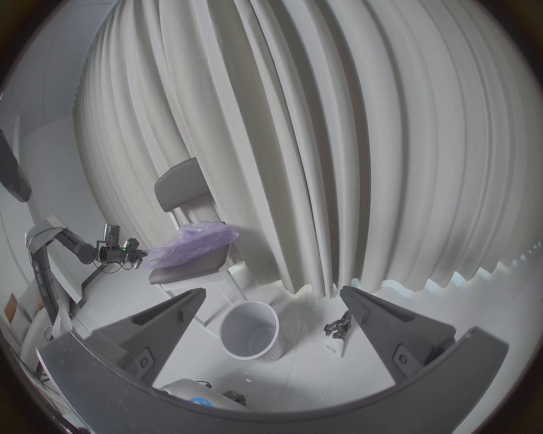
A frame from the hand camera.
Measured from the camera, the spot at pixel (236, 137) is 46 centimetres away.
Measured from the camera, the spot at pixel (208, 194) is 73 centimetres away.
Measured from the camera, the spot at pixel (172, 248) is 49 centimetres away.
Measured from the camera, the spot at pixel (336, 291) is 68 centimetres away.
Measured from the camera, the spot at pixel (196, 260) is 50 centimetres away.
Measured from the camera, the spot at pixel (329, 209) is 49 centimetres away.
